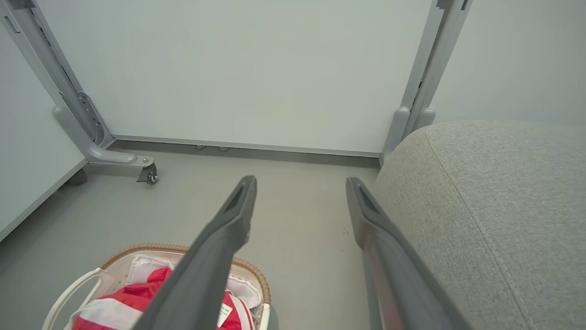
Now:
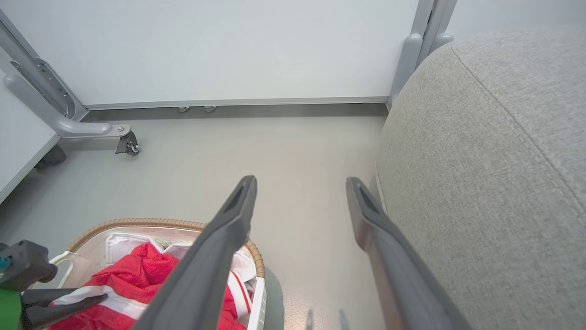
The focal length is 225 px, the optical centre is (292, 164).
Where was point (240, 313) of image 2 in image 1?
out of view
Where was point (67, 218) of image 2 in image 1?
[83, 238]
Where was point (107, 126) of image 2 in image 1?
[133, 157]
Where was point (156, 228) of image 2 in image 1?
[176, 253]
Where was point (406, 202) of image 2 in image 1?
hidden
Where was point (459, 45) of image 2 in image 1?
[430, 132]
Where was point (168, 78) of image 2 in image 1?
[194, 121]
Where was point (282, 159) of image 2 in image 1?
[285, 200]
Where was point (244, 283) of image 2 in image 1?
[250, 310]
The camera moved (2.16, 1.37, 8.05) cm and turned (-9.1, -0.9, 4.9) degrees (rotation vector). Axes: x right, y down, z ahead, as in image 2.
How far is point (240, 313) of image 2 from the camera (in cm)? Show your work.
Same point in image 1: out of view, so can't triangulate
Depth ≈ 28.4 cm
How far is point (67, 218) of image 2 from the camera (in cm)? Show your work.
Same point in image 1: (83, 238)
Lens distortion: too large to triangulate
Depth ≈ 51.8 cm
